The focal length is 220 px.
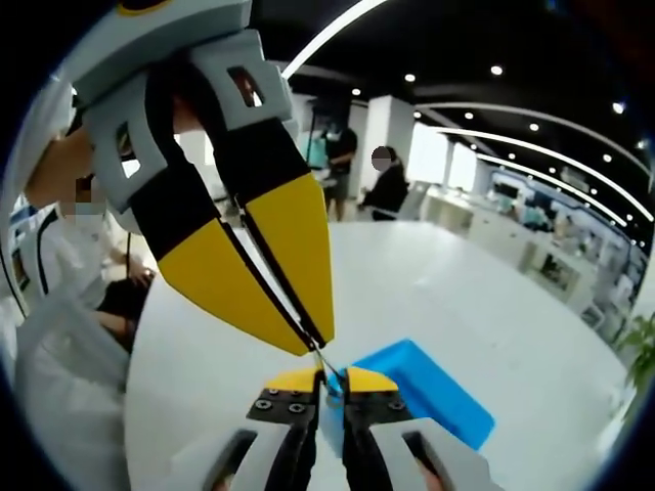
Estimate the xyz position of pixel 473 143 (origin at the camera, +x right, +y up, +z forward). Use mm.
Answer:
(3251, 2637, 3638)

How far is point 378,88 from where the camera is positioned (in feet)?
8.715

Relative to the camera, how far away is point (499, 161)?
3501mm

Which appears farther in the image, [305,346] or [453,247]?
[453,247]

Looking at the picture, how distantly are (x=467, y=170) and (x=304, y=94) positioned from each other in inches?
151.86

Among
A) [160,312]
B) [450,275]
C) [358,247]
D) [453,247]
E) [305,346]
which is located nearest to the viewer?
[305,346]

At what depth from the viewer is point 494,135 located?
2.707 metres

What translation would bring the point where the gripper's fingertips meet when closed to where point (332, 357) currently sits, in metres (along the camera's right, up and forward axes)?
(-0.002, -0.077, 0.159)

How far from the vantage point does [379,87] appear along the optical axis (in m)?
2.618

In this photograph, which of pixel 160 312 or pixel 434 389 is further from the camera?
pixel 160 312

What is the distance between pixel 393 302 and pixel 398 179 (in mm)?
1528

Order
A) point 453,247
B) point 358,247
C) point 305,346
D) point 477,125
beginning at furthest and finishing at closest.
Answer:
point 477,125
point 453,247
point 358,247
point 305,346

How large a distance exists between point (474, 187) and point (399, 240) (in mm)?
5105

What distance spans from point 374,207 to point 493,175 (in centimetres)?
428.6

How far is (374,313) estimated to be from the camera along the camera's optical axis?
381 mm

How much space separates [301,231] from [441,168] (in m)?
4.828

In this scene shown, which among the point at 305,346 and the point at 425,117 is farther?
the point at 425,117

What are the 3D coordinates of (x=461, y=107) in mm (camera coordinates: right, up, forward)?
(2203, 2561, 2498)

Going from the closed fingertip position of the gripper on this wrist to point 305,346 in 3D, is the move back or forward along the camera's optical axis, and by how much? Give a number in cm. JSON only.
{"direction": "back", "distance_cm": 5.8}

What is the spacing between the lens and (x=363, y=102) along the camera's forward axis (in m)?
3.169

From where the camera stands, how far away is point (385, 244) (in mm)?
679

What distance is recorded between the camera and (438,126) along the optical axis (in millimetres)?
3400

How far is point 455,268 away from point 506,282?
20.7cm

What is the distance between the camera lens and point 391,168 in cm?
165.7

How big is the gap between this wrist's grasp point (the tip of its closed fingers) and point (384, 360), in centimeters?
16.4

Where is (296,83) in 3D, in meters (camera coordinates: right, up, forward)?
(-0.560, 2.863, 2.640)

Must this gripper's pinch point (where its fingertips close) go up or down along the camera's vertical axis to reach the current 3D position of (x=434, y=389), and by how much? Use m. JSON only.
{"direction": "down", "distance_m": 0.099}
